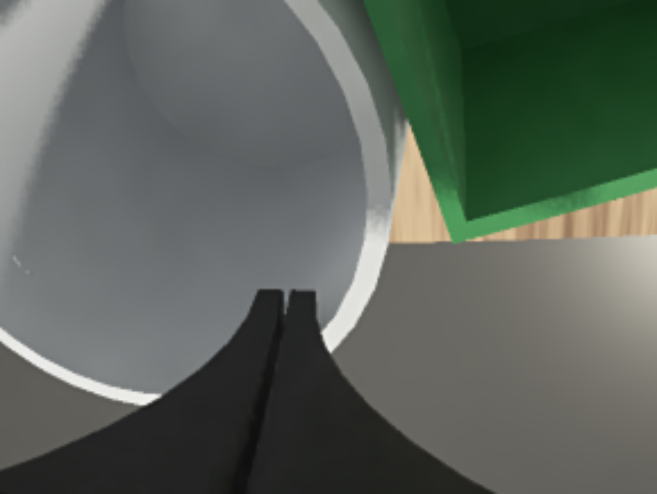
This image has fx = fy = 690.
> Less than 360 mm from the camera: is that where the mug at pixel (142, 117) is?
Yes
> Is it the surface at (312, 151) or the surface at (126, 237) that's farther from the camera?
surface at (312, 151)
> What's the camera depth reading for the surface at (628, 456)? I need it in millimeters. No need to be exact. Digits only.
229
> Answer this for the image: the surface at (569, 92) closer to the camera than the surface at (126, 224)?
Yes
